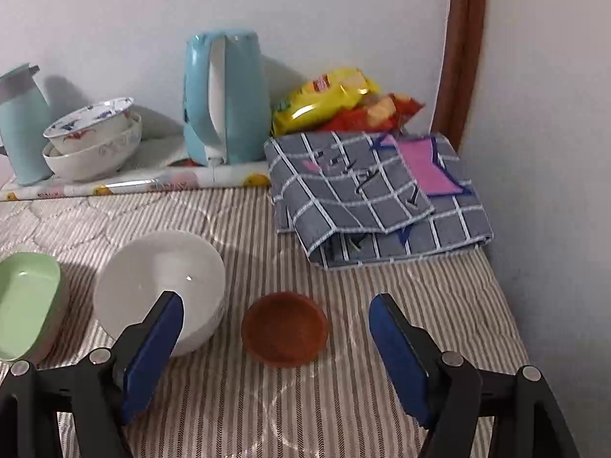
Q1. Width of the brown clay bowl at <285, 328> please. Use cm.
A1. 7.2 cm.

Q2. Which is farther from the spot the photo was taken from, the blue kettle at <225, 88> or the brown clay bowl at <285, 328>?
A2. The blue kettle.

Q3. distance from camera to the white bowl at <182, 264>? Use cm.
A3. 27.9 cm.

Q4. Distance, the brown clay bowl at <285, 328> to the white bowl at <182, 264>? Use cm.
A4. 11.5 cm.

